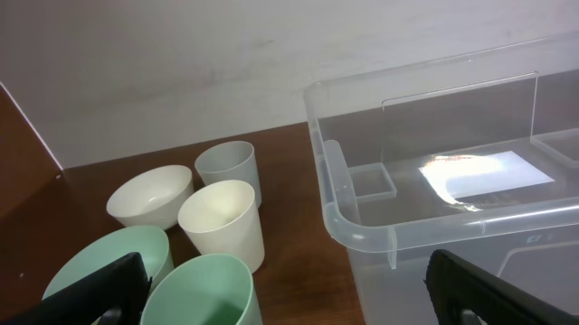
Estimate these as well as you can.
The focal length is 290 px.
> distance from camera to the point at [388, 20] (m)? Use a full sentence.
The point at [388, 20] sits 0.539m from the camera.
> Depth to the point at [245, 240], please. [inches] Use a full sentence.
Measured from the camera, the point at [245, 240] is 11.1in away.
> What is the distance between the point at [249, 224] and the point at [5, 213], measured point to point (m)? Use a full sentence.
In the real scene, the point at [249, 224] and the point at [5, 213] are separated by 0.578m, point to point.
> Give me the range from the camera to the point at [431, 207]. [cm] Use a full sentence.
The point at [431, 207] lies at roughly 33.3cm from the camera.
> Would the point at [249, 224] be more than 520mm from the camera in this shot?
no
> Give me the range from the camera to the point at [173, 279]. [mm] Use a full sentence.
The distance between the lens and the point at [173, 279] is 219mm.
